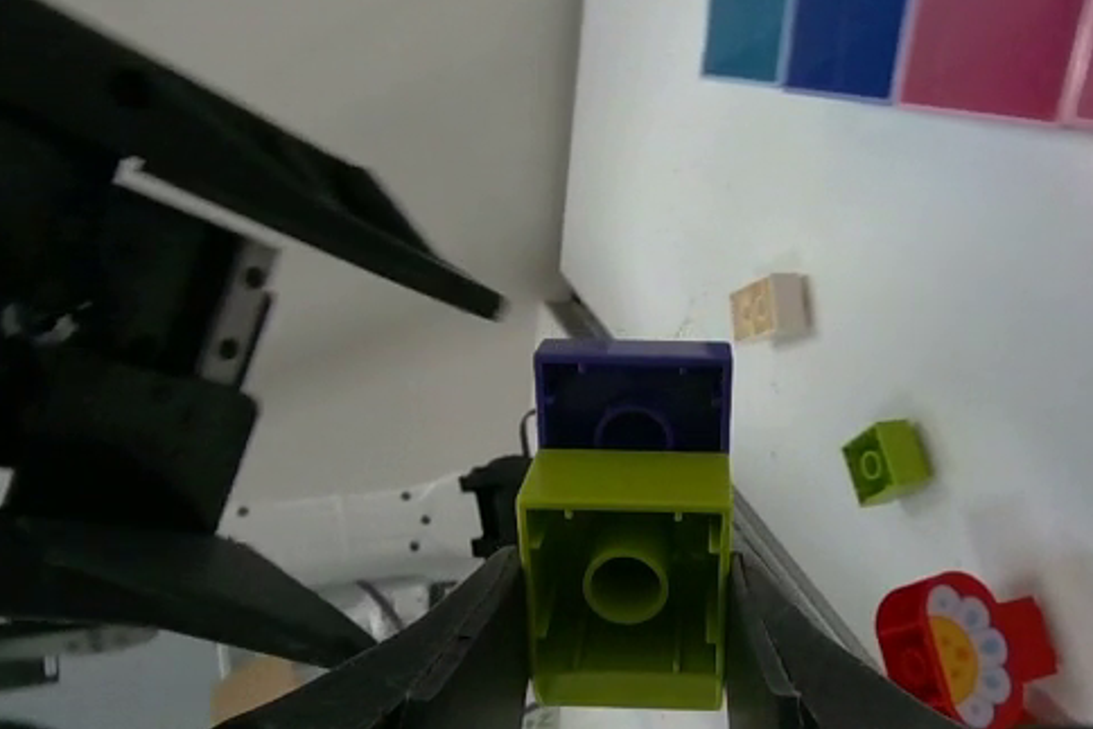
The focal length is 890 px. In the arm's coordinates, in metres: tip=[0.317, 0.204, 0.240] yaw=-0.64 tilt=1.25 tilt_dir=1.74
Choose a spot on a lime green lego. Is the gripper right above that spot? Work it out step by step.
Lime green lego: at (622, 527)
Where the gripper would land: (628, 565)
Gap right in the image ≈ 0.011 m
Gap up in the image ≈ 0.010 m
Image right, in the arm's axes = (cos(yaw), sin(yaw)) = (cos(-0.64), sin(-0.64)) = (0.802, -0.597)
Image up, in the arm's axes = (-sin(yaw), cos(yaw)) = (0.597, 0.802)
Move = gap right × image right + gap up × image up = 0.011 × (0.802, -0.597) + 0.010 × (0.597, 0.802) = (0.015, 0.001) m
New position = tip + move = (0.317, 0.204) + (0.015, 0.001) = (0.332, 0.205) m
Distance to move = √(0.015² + 0.001²) = 0.015 m
Lined up (within 0.02 m)? 0.015 < 0.02, so yes
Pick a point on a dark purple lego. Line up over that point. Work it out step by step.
Dark purple lego: at (610, 396)
Where the gripper would land: (628, 565)
Gap right in the image ≈ -0.002 m
Gap up in the image ≈ 0.028 m
Image right, in the arm's axes = (cos(yaw), sin(yaw)) = (cos(-0.64), sin(-0.64)) = (0.802, -0.597)
Image up, in the arm's axes = (-sin(yaw), cos(yaw)) = (0.597, 0.802)
Move = gap right × image right + gap up × image up = -0.002 × (0.802, -0.597) + 0.028 × (0.597, 0.802) = (0.015, 0.024) m
New position = tip + move = (0.317, 0.204) + (0.015, 0.024) = (0.332, 0.228) m
Distance to move = √(0.015² + 0.024²) = 0.028 m
Lined up already (within 0.02 m)? 0.028 ≥ 0.02, so no
